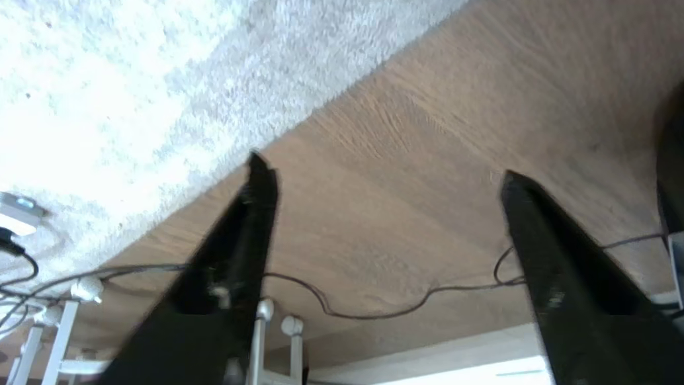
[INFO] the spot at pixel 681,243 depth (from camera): 454 millimeters
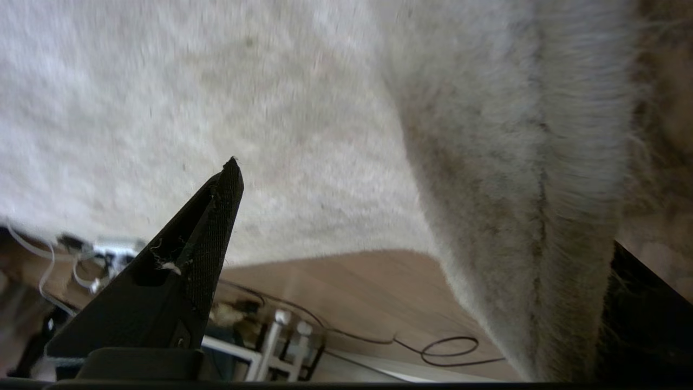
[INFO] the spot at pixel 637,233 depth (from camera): 297 millimeters
